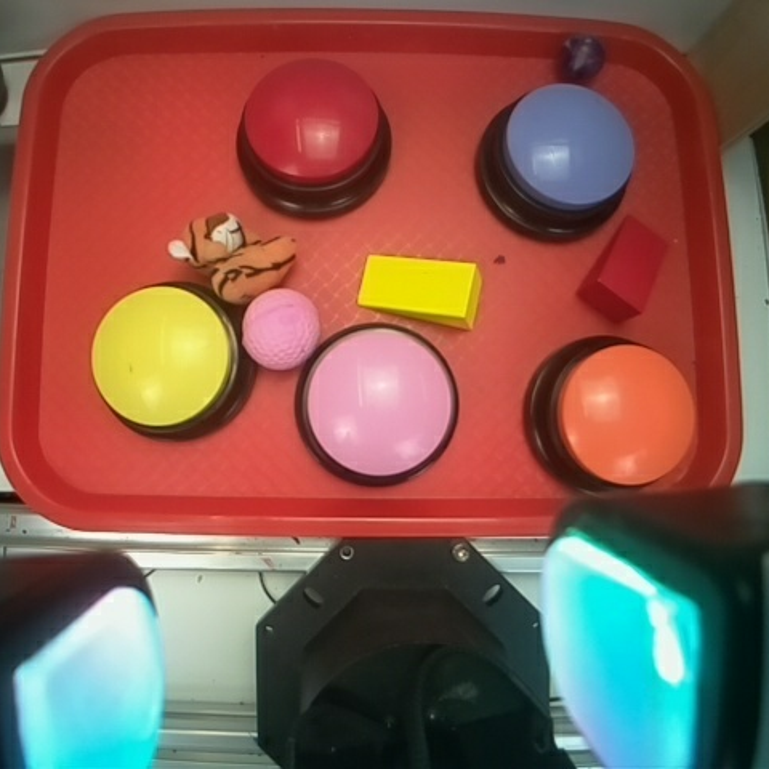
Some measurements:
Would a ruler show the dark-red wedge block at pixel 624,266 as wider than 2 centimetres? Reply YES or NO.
YES
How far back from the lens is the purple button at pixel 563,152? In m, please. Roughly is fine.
0.27 metres
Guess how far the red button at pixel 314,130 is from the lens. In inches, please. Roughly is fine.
11 inches
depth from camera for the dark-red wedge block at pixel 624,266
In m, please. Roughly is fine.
0.28 metres
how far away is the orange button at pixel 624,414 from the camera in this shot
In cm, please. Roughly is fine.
26 centimetres
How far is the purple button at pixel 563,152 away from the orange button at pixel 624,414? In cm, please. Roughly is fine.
14 centimetres
